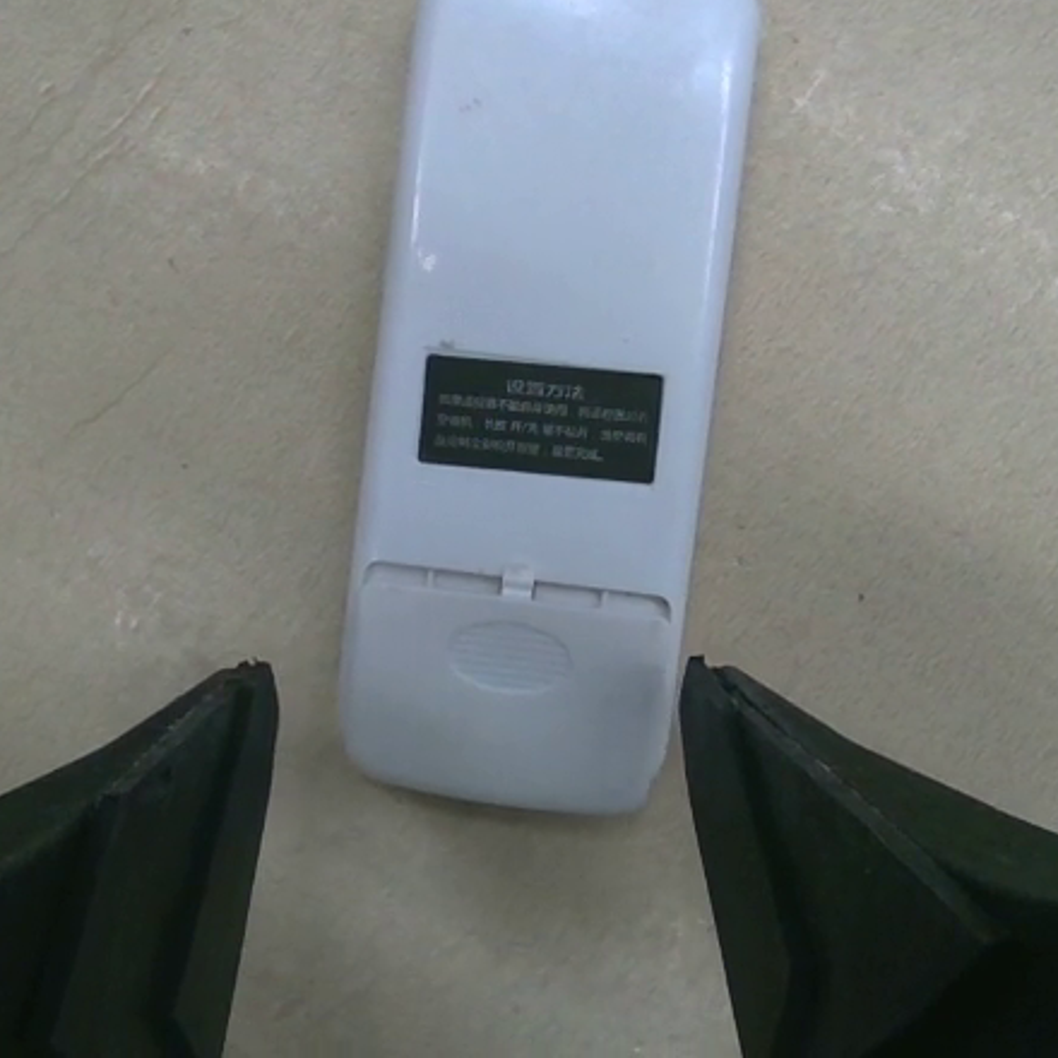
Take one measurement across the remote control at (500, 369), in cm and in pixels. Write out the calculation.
True size ≈ 5.3 cm
Edges: (376, 354), (713, 395)
Size in pixels = sqrt((713 - 376)^2 + (395 - 354)^2) = 339 px
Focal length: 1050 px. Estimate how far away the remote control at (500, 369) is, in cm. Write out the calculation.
Depth = focal length * true size / size in pixels = 1050 * 5.3 / 339 = 16.4 cm
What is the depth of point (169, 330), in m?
0.182
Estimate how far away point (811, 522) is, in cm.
18.0
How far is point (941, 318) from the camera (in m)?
0.177
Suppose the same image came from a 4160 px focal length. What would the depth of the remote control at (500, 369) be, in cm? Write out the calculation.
Depth = focal length * true size / size in pixels = 4160 * 5.3 / 339 = 65.0 cm
